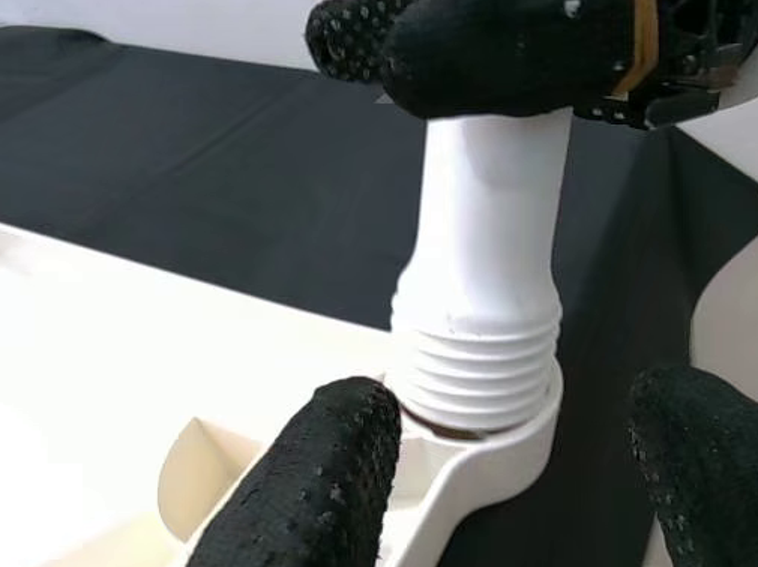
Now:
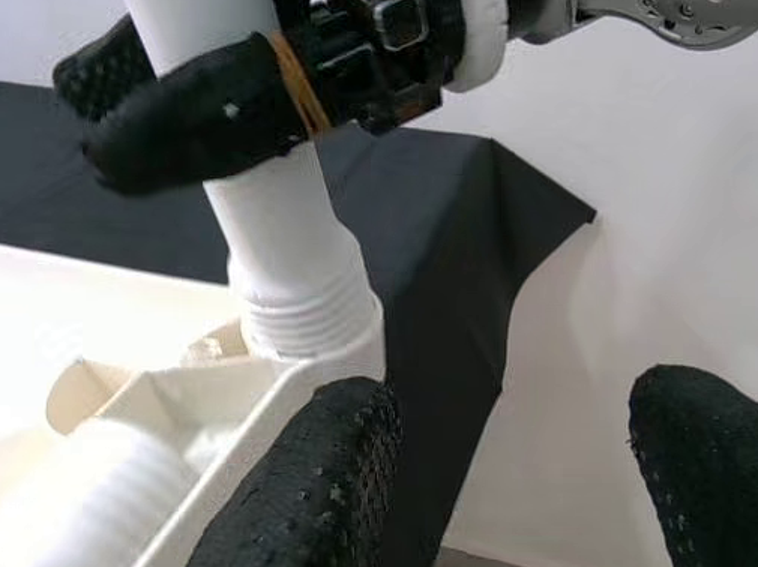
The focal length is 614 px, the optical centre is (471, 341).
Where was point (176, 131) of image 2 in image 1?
moved
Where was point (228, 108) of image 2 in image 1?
moved
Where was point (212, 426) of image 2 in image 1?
hidden
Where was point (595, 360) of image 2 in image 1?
hidden
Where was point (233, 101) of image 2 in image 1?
moved
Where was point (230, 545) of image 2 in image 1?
on the gripper
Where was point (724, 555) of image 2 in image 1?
on the gripper
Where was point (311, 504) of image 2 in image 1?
on the gripper
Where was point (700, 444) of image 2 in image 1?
on the gripper
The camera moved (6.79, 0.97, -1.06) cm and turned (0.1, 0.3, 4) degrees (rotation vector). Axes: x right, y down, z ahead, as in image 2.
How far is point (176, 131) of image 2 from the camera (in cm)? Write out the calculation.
In image 1: it moved, so can't triangulate
Depth ≈ 14.2 cm
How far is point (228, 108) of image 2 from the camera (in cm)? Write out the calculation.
In image 1: it moved, so can't triangulate
Depth ≈ 14.3 cm
